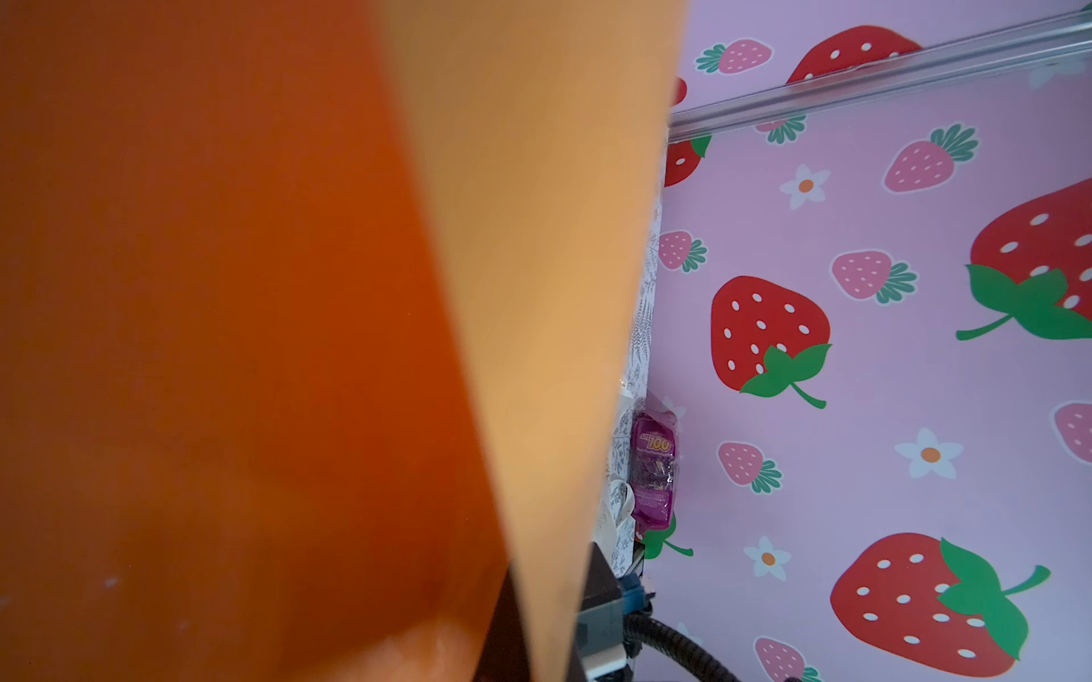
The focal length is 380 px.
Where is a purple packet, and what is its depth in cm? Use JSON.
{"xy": [654, 424], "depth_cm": 59.0}
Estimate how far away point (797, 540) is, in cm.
58.2
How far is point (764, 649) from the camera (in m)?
0.608
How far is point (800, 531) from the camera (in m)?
0.580
